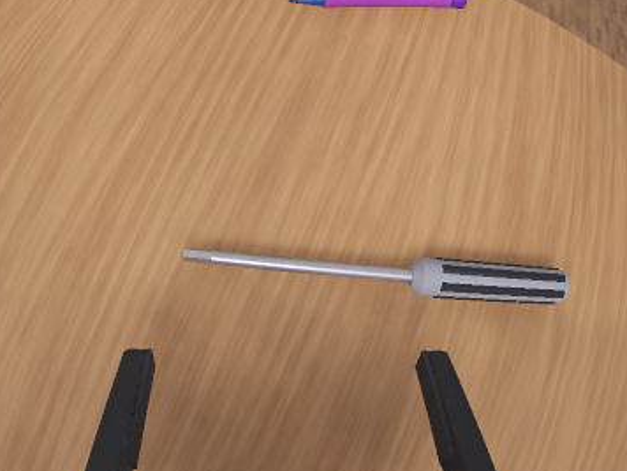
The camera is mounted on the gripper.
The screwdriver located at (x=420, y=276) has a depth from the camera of 15.9 centimetres.
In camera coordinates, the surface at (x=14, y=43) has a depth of 16.9 centimetres.
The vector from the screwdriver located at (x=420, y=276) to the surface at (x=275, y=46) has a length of 11.2 centimetres.
